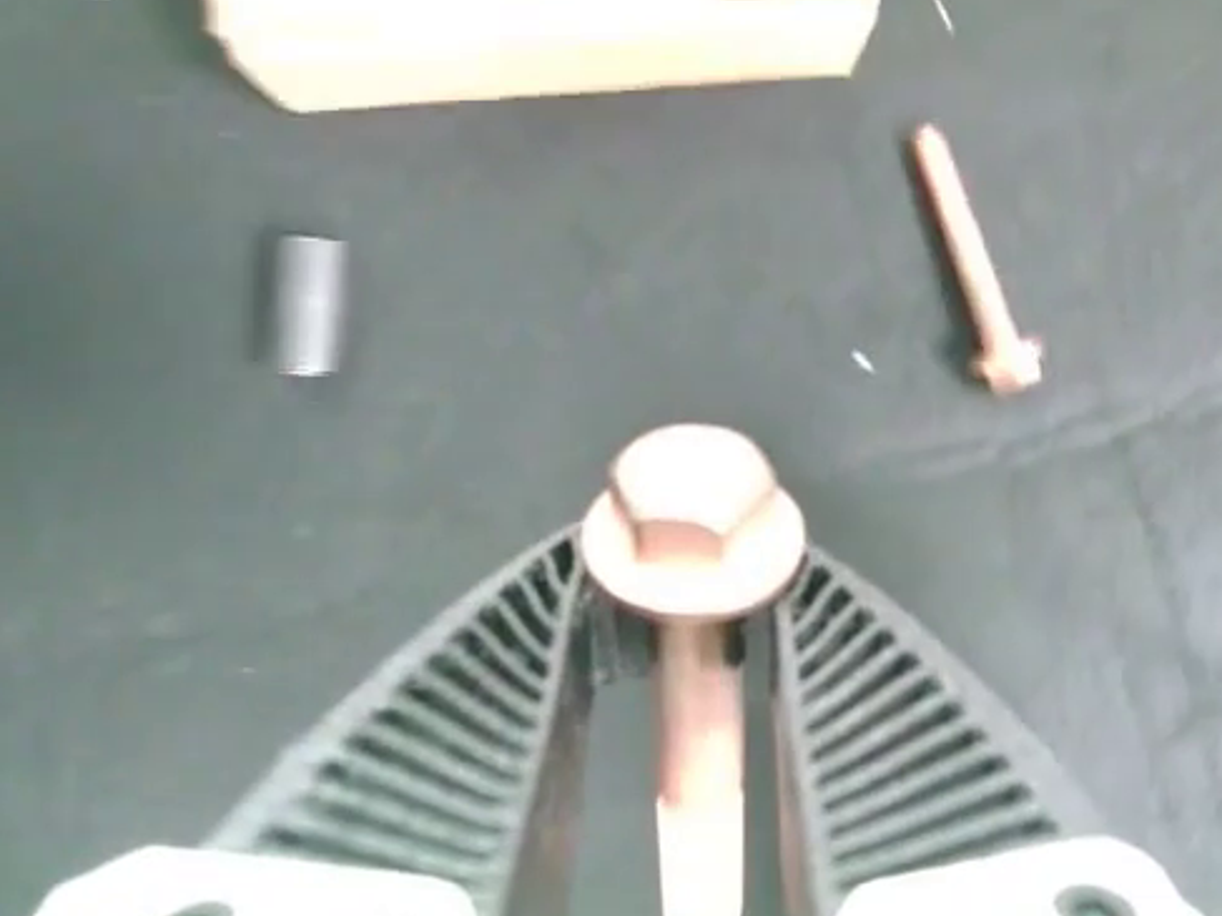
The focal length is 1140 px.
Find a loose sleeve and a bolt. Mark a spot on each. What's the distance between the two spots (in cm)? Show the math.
Loose sleeve: at (307, 302), depth ≈ 28.1 cm
Bolt: at (698, 678), depth ≈ 11.6 cm
Difference across the image ≈ 11.6 cm
Depth difference = 28.1 − 11.6 = 16.5 cm
Total distance = √(difference across the image² + depth difference²) = √(11.6² + 16.5²) = 20.2 cm
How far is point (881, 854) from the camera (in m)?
0.083
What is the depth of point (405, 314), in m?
0.287
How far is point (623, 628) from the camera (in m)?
0.114
